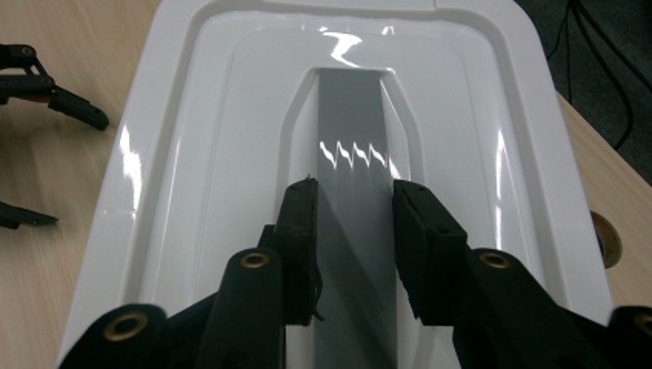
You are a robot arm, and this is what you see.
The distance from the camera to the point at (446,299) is 7.7 centimetres.
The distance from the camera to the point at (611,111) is 112.2 centimetres.
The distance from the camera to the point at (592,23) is 127.7 centimetres.
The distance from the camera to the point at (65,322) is 22.7 centimetres.
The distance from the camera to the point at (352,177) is 11.1 centimetres.
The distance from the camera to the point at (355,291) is 9.3 centimetres.
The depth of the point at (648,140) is 108.6 centimetres.
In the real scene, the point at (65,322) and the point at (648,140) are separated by 152.0 centimetres, point to point.
